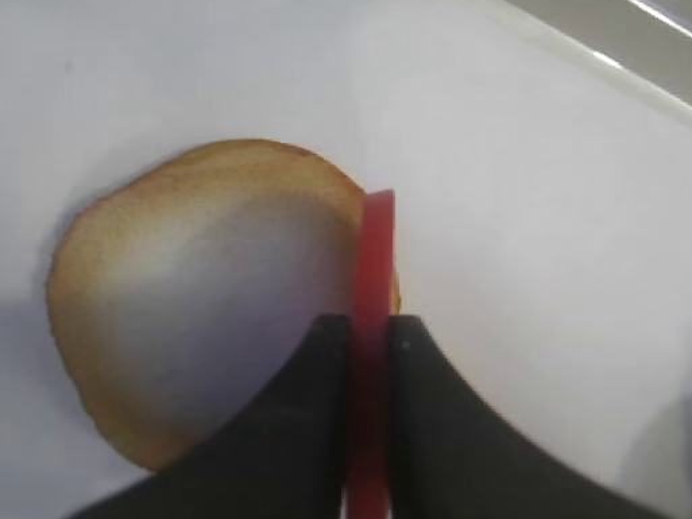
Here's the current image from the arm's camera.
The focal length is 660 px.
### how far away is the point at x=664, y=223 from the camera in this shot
Approx. 21.9 cm.

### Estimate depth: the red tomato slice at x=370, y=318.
Approx. 11.6 cm.

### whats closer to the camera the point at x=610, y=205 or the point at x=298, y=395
The point at x=298, y=395.

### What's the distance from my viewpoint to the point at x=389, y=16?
Approx. 20.0 cm.

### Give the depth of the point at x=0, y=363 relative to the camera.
Approx. 19.4 cm.

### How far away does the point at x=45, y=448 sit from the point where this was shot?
Approx. 19.8 cm.

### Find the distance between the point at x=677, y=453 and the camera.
Approx. 22.8 cm.

